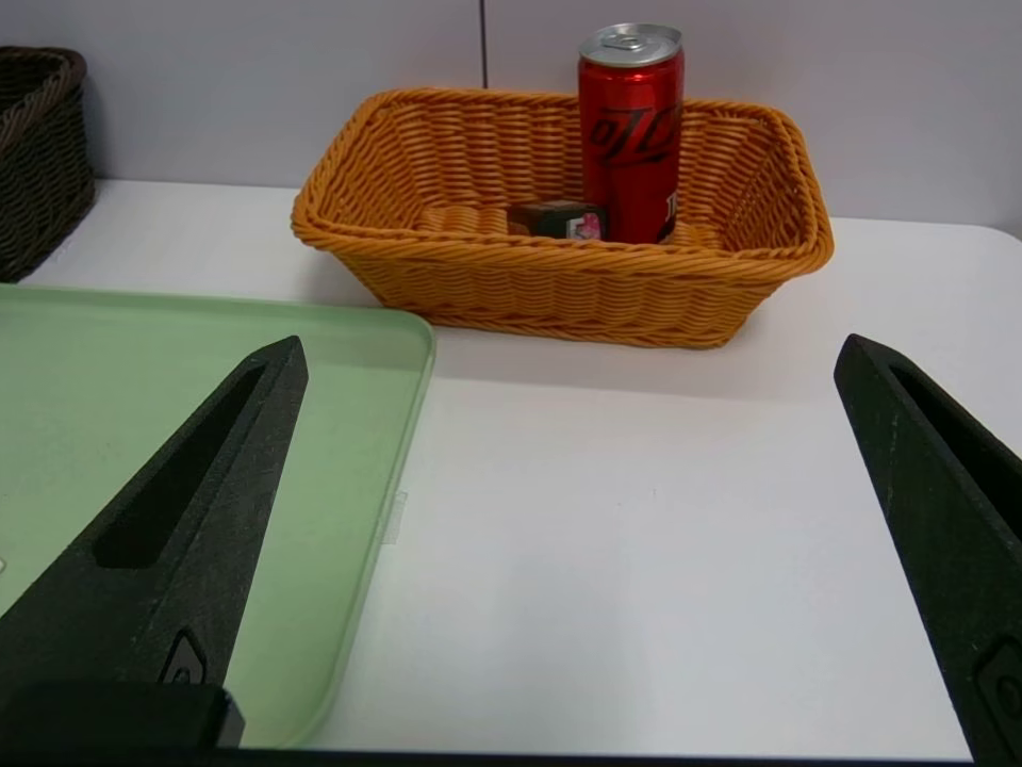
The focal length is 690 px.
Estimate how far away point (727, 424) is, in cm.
38.5
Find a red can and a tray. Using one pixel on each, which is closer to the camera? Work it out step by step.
Red can: pixel (628, 51), depth ~ 35.3 cm
Tray: pixel (14, 390), depth ~ 40.8 cm
Depths: 35.3 < 40.8
Closer: red can
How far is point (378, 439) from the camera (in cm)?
37.7
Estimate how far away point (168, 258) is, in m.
0.509
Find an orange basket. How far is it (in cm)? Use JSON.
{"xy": [440, 156], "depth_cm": 51.1}
